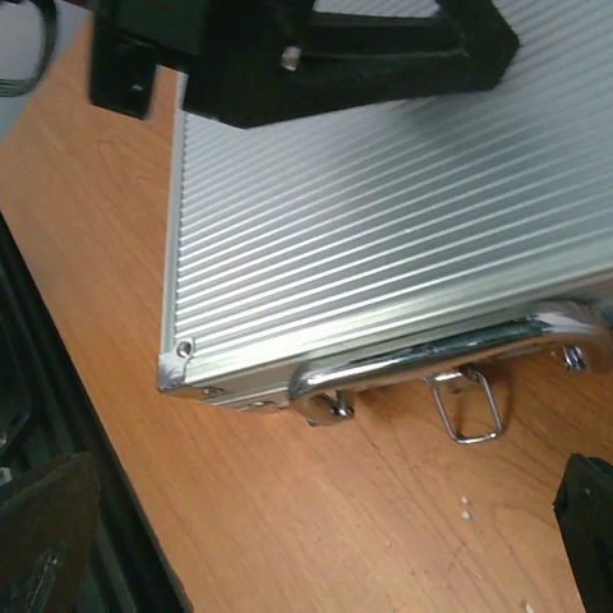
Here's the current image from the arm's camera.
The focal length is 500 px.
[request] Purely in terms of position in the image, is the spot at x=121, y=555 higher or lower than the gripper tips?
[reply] Lower.
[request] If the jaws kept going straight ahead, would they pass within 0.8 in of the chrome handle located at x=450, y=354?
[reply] Nope.
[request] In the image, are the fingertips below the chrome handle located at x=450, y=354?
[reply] Yep.
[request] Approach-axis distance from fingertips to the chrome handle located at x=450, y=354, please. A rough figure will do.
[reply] About 6 cm.
